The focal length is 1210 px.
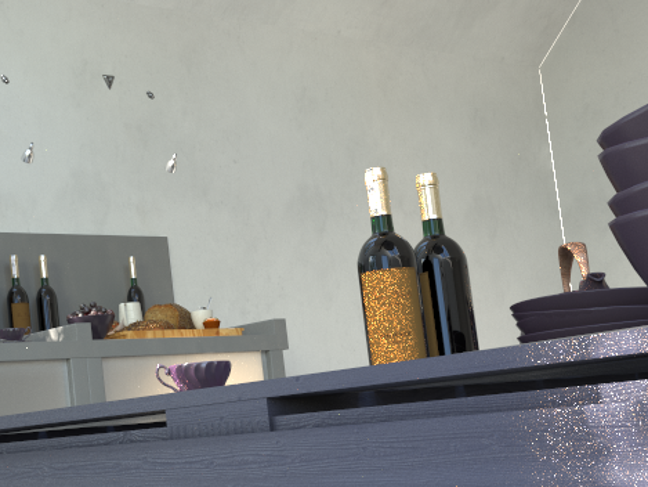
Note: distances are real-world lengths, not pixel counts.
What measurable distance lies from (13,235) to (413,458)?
3.30 m

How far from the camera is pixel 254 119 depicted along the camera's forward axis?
485cm

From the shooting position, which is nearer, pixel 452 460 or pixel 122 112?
pixel 452 460

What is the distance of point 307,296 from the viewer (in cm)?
487

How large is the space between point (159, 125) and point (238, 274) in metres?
0.64

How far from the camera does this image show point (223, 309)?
14.9 feet

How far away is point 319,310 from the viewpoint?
4.90m

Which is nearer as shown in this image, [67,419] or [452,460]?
[452,460]

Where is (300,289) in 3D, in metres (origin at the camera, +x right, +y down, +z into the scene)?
(-0.10, 0.18, 4.85)

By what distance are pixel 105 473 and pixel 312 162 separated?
4009mm

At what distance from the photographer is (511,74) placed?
6091mm

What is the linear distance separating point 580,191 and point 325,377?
17.5ft

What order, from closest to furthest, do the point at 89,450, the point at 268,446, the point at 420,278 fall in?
the point at 268,446 < the point at 89,450 < the point at 420,278

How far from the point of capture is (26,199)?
4017 mm

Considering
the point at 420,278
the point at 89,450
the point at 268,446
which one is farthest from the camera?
the point at 420,278

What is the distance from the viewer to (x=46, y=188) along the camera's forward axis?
13.4ft

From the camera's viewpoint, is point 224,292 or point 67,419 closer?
point 67,419

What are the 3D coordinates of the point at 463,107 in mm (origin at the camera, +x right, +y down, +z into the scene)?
(614, -610, 5788)

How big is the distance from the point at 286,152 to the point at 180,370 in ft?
11.3

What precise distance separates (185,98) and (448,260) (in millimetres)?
2778

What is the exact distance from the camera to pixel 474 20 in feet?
18.8

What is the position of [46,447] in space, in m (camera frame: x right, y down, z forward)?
(-0.27, 0.20, 1.16)

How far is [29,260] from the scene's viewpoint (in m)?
3.96
